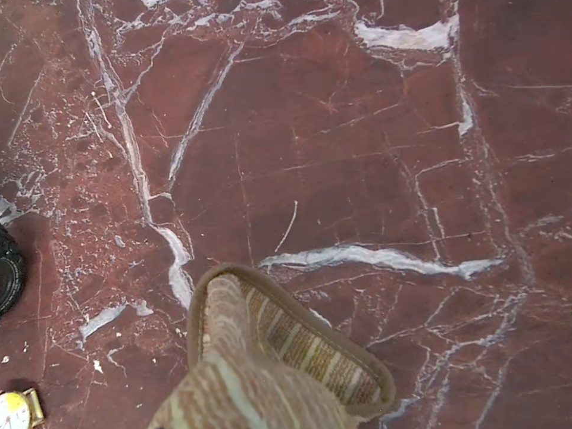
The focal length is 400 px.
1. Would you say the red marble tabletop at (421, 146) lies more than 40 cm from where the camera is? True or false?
false
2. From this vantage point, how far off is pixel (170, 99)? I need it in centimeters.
The depth is 29.1 cm.
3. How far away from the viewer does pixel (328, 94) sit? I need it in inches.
Pixel (328, 94) sits about 11.6 in away.
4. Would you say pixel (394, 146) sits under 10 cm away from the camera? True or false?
false
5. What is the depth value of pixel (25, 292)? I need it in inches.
Roughly 9.4 in from the viewpoint.
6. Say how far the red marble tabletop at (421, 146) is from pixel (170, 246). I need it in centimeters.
Roughly 17.0 cm.
